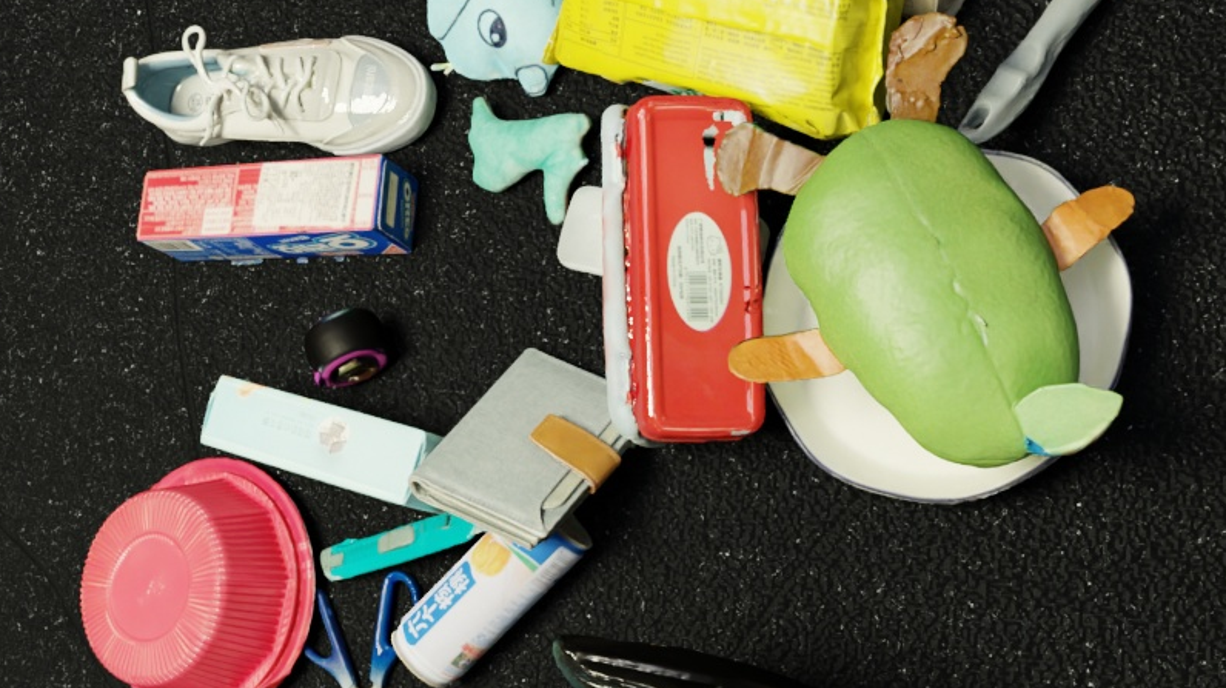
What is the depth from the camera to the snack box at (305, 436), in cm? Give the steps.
Opposite edges: (201, 443), (437, 510)
Real span across the line of sight ≈ 16.4 cm
Span in the image = √((437 - 201)² + (510 - 443)²) = 245 px
Focal length ≈ 1410 px
Distance from the camera = focal length · real span / span in the image = 1410 · 16.4 / 245 = 94.4 cm
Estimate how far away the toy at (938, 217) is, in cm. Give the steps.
Opposite edges: (938, 15), (938, 458)
Real span across the line of sight ≈ 23.4 cm
Span in the image = 458 - 15 = 443 px
Distance from the camera = focal length · real span / span in the image = 1410 · 23.4 / 443 = 74.5 cm
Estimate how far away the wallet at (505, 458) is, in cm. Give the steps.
Opposite edges: (596, 374), (462, 519)
Real span across the line of sight ≈ 12.1 cm
Span in the image = √((596 - 462)² + (519 - 374)²) = 197 px
Distance from the camera = focal length · real span / span in the image = 1410 · 12.1 / 197 = 86.6 cm
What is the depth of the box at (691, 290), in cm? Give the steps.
Opposite edges: (680, 95), (689, 443)
Real span across the line of sight ≈ 20.7 cm
Span in the image = √((689 - 680)² + (443 - 95)²) = 348 px
Distance from the camera = focal length · real span / span in the image = 1410 · 20.7 / 348 = 83.9 cm
